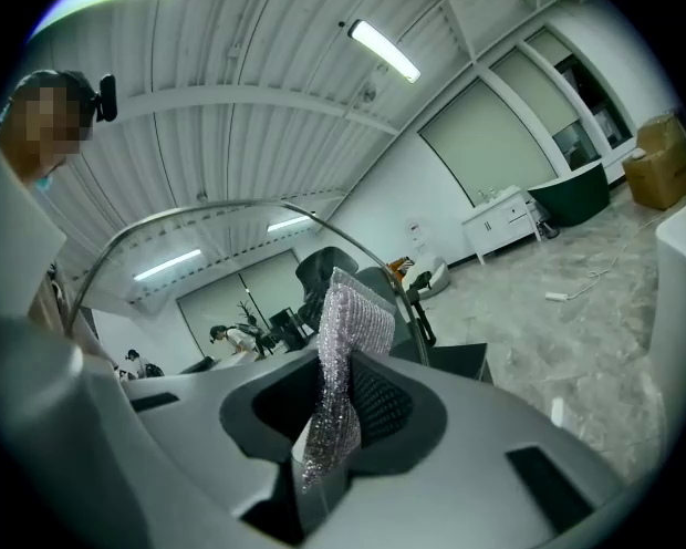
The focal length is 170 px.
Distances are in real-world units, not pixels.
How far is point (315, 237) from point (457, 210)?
3976 millimetres

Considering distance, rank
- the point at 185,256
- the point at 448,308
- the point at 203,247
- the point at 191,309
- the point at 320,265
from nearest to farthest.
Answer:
the point at 320,265
the point at 448,308
the point at 185,256
the point at 203,247
the point at 191,309

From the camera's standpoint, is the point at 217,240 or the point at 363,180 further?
the point at 363,180

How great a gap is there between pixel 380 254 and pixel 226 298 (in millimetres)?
4101

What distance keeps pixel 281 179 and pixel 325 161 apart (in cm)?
87.2

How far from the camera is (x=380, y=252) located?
4.059 meters

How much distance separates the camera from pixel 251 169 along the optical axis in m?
1.914

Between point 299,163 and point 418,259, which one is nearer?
point 299,163

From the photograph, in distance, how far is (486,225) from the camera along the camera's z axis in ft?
6.417

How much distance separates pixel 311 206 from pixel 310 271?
3.653m

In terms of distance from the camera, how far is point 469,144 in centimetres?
196.8

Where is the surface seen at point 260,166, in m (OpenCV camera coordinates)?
(-1.159, -1.519, 1.959)

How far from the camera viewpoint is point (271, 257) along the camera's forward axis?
4695mm

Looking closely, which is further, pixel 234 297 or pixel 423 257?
pixel 234 297

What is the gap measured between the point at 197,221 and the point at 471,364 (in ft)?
10.757

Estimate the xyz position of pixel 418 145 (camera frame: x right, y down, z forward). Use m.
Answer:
(1.437, -2.412, 2.513)

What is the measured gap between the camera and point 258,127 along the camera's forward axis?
4.517 feet

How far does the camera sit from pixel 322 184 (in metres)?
3.355

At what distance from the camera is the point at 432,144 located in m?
2.387

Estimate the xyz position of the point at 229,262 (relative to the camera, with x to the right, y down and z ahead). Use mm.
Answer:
(-2999, -295, 3912)

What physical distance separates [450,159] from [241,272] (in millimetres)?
5402

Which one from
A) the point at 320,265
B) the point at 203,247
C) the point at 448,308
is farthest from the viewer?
the point at 203,247

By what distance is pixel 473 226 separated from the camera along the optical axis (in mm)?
2101
